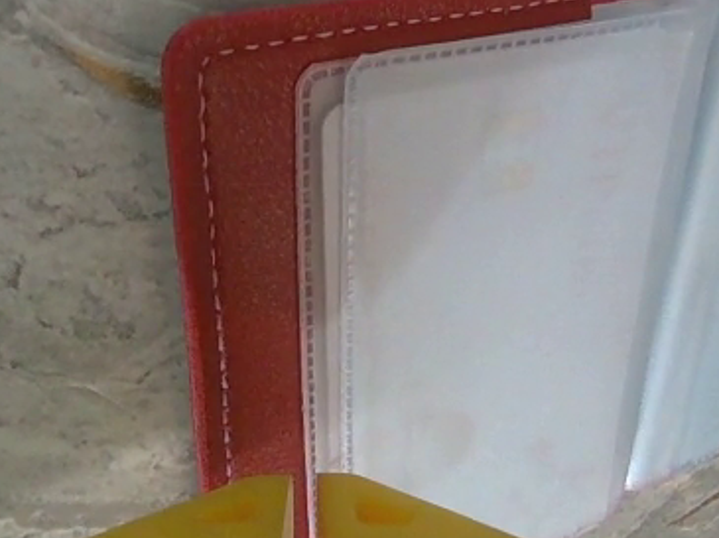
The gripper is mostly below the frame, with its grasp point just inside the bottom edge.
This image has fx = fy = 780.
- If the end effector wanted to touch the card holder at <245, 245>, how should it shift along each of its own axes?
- Left: 7mm, up: 29mm, forward: 15mm.
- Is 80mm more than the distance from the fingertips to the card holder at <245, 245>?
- Yes.
